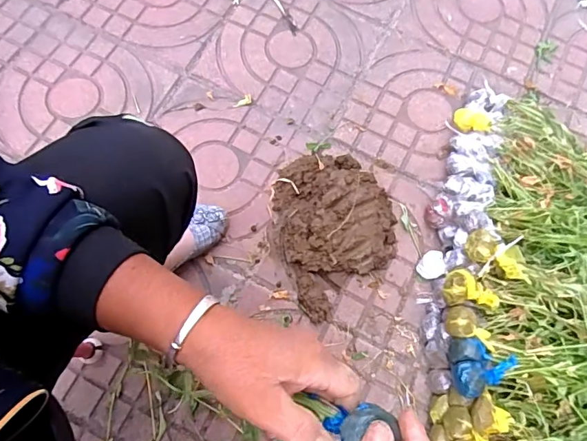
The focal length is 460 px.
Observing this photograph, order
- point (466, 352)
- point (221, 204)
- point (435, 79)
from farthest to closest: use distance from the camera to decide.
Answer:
point (435, 79) → point (221, 204) → point (466, 352)

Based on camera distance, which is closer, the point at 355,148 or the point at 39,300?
the point at 39,300

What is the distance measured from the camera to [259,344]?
11.26 inches

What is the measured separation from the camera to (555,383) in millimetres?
679

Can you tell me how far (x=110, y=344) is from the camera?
713 millimetres

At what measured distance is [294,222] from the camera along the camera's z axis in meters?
0.807

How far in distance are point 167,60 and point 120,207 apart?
63.4 cm

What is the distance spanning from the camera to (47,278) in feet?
0.926

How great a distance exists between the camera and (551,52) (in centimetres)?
96.8

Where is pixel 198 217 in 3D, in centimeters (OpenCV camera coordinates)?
(-15.6, -0.5, 75.8)

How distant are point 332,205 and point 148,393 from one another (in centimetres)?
41.7

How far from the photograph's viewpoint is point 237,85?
896 mm

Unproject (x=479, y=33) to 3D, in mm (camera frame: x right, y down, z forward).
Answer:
(390, -390, 975)

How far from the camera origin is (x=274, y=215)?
814mm

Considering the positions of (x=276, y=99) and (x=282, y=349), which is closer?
(x=282, y=349)

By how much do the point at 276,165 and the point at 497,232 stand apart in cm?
39.0

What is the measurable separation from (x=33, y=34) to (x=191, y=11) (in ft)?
1.005

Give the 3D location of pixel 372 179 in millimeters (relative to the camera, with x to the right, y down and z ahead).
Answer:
(138, -71, 807)

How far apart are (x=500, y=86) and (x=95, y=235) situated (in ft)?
2.924

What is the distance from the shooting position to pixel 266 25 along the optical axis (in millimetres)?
940

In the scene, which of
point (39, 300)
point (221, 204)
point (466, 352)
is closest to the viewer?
point (39, 300)

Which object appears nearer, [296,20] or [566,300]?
[566,300]

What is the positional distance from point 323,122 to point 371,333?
0.399m
